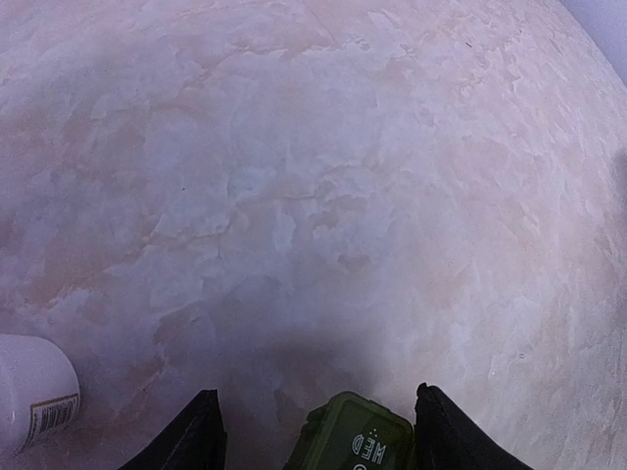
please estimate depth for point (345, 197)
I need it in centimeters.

13.0 cm from the camera.

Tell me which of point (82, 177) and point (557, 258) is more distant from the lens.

Point (557, 258) is deeper.

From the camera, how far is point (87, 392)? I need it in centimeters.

Maybe 8.7 cm.

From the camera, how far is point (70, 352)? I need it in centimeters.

8.9 cm, roughly.

